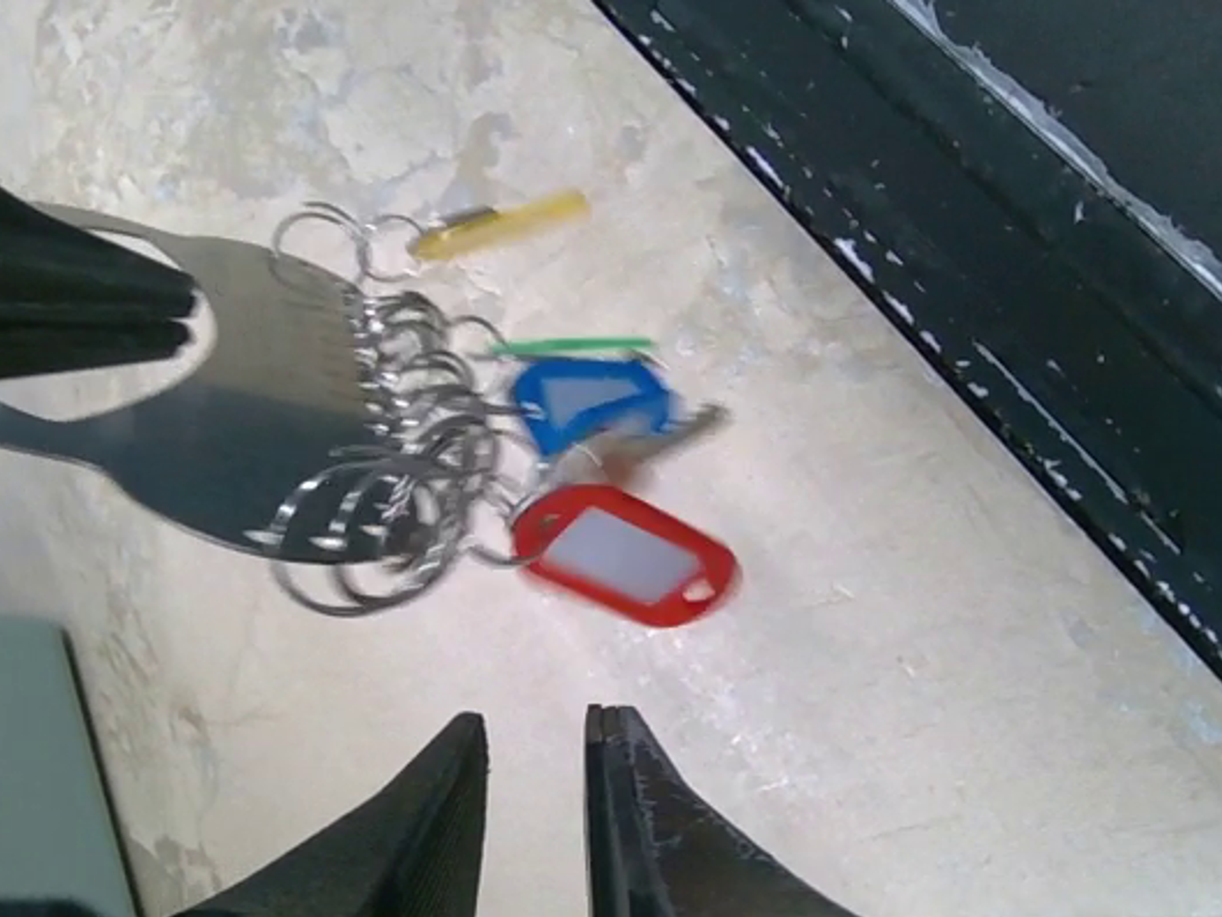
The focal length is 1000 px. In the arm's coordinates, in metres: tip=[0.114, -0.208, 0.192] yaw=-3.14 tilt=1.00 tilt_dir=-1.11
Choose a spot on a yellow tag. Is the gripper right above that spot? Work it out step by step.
Yellow tag: pixel (494, 225)
Going straight down, the gripper lands at: (910, 654)
Gap right in the image ≈ -0.160 m
Gap up in the image ≈ 0.158 m
Image right, in the arm's axes = (cos(yaw), sin(yaw)) = (cos(-3.14), sin(-3.14)) = (-1.000, -0.002)
Image up, in the arm's axes = (-sin(yaw), cos(yaw)) = (0.002, -1.000)
Move = gap right * image right + gap up * image up = -0.160 * (-1.000, -0.002) + 0.158 * (0.002, -1.000) = (0.160, -0.158) m
Goal = tip + move = (0.114, -0.208) + (0.160, -0.158) = (0.274, -0.366) m
Distance to move = sqrt(0.160^2 + (-0.158)^2) = 0.225 m
Lined up (within 0.02 m)? 0.225 >= 0.02, so no
